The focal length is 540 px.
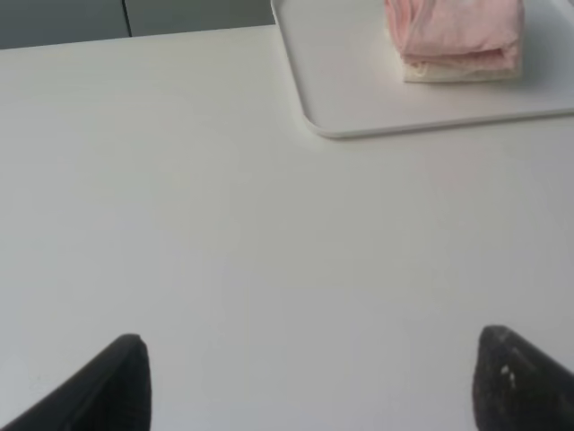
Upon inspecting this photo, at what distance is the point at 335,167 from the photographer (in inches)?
20.57

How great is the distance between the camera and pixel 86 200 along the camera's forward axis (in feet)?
1.58

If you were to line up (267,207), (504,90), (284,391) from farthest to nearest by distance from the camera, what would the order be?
(504,90)
(267,207)
(284,391)

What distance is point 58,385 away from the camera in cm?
38.2

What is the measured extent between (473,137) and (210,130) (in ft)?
0.88

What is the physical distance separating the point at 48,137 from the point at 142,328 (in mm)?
230

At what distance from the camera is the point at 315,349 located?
407 mm

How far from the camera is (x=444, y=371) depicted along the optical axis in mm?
402

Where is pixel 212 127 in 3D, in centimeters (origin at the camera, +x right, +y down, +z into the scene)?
(-8.1, -9.3, 55.0)

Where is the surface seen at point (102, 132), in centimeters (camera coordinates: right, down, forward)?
(-18.5, -8.4, 53.5)

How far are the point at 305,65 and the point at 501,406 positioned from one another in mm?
550

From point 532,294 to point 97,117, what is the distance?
0.43 metres

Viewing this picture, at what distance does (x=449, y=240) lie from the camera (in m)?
0.48

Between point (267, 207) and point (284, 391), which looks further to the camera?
point (267, 207)

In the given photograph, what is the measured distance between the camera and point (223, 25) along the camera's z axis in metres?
0.72

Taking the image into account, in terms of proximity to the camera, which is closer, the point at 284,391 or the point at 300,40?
the point at 284,391

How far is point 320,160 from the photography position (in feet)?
1.73
